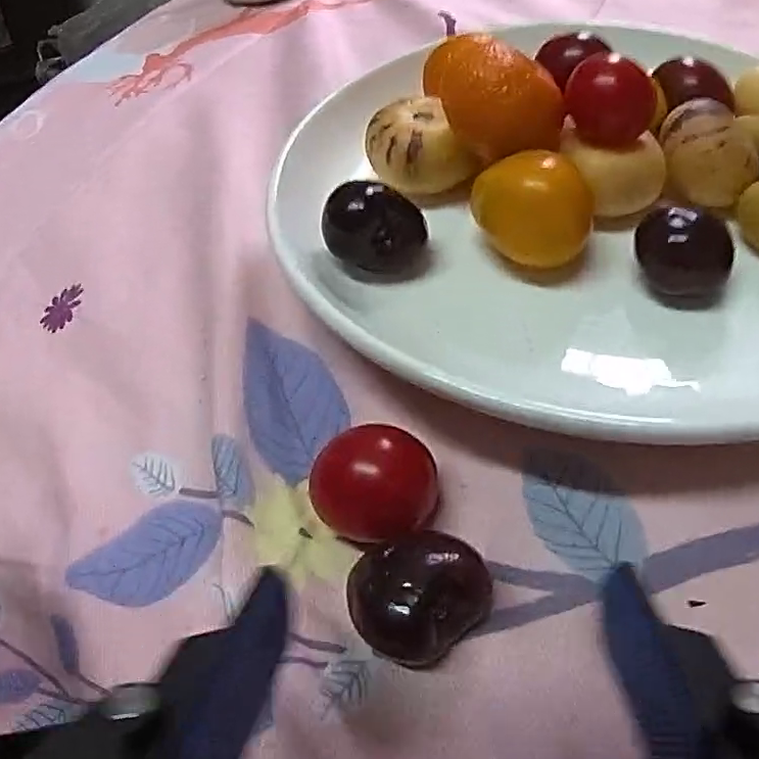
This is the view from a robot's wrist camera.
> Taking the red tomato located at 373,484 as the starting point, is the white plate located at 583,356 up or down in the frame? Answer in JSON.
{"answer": "up"}
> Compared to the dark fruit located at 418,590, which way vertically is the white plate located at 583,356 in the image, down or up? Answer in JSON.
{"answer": "up"}
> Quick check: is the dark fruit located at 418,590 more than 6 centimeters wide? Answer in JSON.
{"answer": false}
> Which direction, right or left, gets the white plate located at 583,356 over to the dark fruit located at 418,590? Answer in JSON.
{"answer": "left"}
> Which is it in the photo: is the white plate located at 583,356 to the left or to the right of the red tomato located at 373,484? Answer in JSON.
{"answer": "right"}
